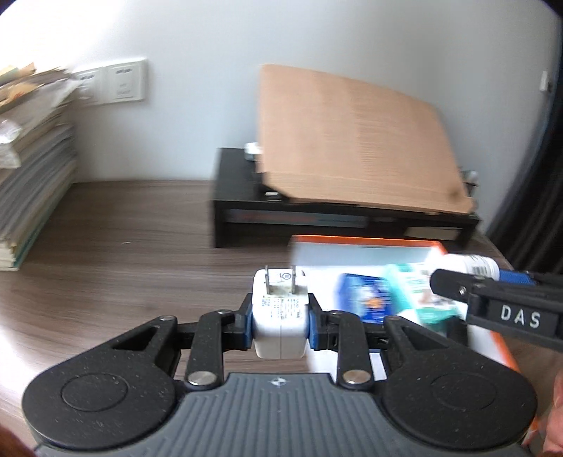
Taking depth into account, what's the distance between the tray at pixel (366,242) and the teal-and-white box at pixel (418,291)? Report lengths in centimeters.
Looks like 9.5 centimeters.

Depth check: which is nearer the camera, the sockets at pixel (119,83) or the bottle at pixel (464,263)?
Pretty sure it's the bottle.

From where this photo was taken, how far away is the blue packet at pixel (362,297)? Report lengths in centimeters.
26.8 centimeters from the camera.

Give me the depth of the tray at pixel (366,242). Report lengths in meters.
0.331 meters.

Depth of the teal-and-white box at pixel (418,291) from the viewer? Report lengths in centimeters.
28.5 centimeters, roughly.

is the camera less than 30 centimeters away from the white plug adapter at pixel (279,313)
yes

